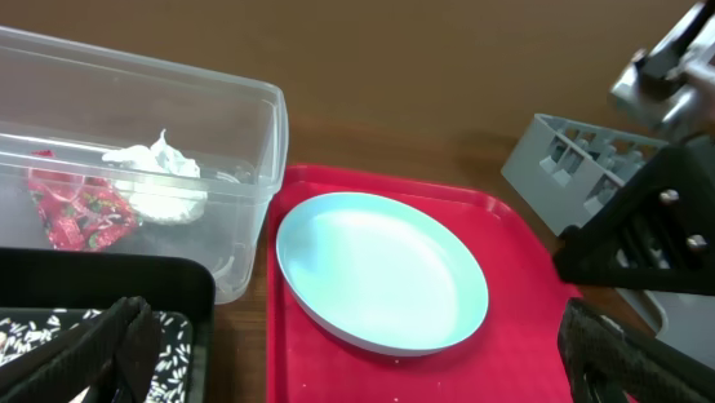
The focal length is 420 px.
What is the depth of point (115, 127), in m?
0.392
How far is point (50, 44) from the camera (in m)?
0.346
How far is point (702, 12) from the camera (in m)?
0.205
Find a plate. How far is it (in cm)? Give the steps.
Position in the image: (382, 273)
Opposite edges: (280, 225), (479, 324)
Size in the image = √((479 − 280)² + (324 − 225)²) = 222 px
Physical size ≈ 18.2 cm
Distance = focal length × physical size / size in the image = 420 × 18.2 / 222 = 34.4 cm
